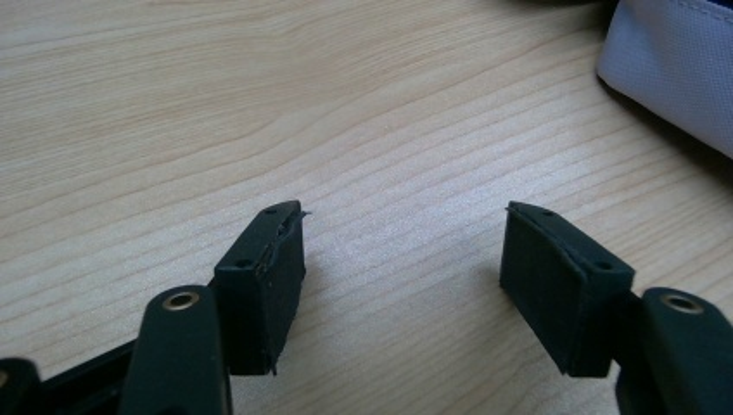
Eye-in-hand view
Input: I'd like the distance from the camera to pixel <550, 33>. Give it in centimetres. Digits only.
Output: 16.5
Input: How far back from pixel <203, 293> is pixel <419, 305> along the optical axis (centimetres)? Digits only.
Output: 3.9
Input: What's the straight distance from pixel <203, 293> over to pixel <353, 369> (centimetres)? Digits only.
Output: 4.7
